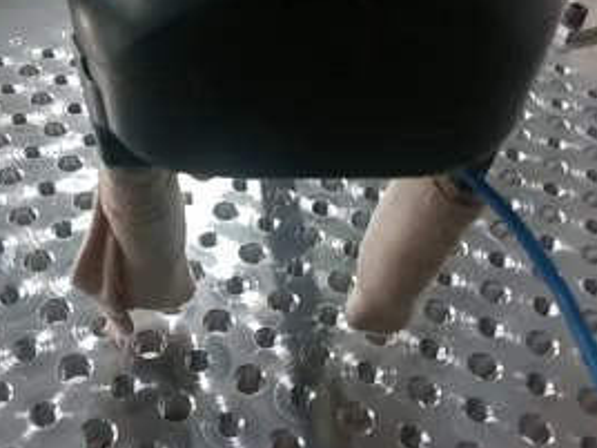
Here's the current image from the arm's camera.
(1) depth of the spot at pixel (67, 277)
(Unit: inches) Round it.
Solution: approx. 7 inches
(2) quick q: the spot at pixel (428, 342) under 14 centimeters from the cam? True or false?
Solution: false
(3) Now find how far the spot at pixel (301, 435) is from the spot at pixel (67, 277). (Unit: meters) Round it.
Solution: approx. 0.08 meters
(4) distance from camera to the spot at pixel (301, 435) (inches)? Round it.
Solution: approx. 6 inches
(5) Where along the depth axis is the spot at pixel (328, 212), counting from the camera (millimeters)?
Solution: approx. 223 millimeters
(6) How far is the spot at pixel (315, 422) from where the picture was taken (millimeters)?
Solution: approx. 167 millimeters
